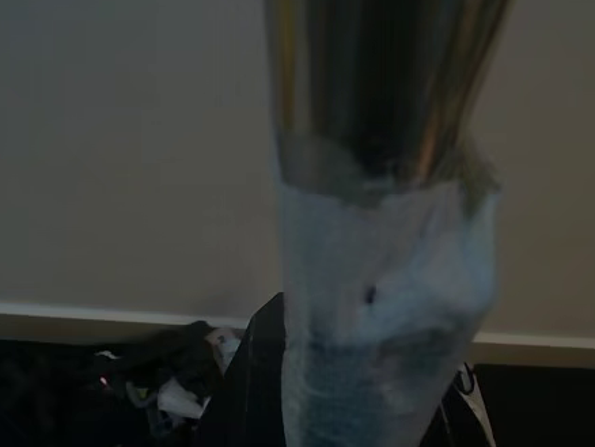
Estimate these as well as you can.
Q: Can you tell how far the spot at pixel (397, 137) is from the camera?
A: 6.1cm
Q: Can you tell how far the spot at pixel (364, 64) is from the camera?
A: 5.9cm
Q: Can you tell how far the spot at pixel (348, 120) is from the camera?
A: 6.1cm
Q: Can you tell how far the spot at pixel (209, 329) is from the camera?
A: 90.5cm
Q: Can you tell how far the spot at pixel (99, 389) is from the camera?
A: 86.0cm
